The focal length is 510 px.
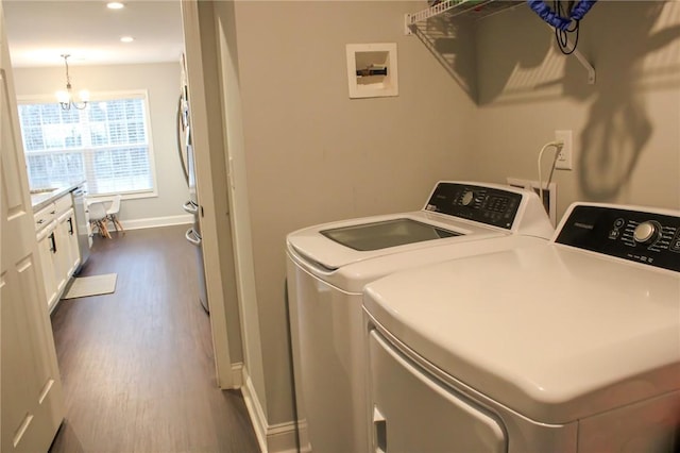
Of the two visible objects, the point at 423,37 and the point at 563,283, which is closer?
the point at 563,283

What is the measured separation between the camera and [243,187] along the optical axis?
1.93 meters

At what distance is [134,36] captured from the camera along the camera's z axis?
17.9 ft

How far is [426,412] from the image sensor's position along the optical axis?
2.87 feet

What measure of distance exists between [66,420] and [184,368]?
2.23 feet

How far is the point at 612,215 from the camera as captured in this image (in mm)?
1225

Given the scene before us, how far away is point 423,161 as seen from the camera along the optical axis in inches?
78.7

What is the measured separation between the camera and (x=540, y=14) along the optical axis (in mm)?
1247

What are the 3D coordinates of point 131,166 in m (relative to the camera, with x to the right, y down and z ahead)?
(-3.20, -0.92, 7.85)

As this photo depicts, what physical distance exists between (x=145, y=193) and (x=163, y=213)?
40 centimetres

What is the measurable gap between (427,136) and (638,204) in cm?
84

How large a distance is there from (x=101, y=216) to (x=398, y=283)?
22.8 ft

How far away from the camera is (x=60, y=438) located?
2361 millimetres

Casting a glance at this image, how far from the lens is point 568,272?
1.08 metres

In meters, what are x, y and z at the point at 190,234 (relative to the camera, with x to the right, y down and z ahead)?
(-1.16, 0.06, 3.99)

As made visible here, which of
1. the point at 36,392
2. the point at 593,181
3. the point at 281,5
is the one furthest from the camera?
the point at 36,392

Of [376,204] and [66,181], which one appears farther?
[66,181]

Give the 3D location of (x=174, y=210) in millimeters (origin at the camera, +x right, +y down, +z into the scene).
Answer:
(-2584, -258, 8000)

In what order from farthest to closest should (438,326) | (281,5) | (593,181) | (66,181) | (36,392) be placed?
(66,181) → (36,392) → (281,5) → (593,181) → (438,326)

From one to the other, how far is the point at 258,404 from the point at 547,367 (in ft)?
6.07

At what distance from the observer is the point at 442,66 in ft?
6.45

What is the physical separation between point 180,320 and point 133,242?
11.2 ft

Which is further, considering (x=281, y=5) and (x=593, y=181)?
(x=281, y=5)
